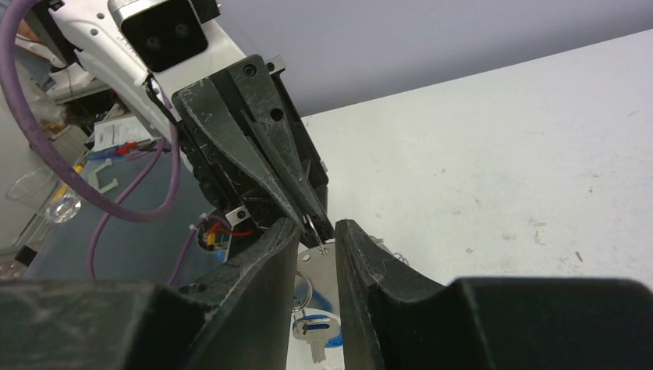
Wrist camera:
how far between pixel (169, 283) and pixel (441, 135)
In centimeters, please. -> 47.9 cm.
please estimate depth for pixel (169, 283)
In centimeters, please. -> 49.5 cm.
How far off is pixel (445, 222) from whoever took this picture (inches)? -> 17.3 in.
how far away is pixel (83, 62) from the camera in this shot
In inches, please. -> 15.7 in.
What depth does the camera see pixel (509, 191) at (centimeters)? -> 44.5 cm.
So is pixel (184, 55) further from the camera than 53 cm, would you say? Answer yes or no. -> No.
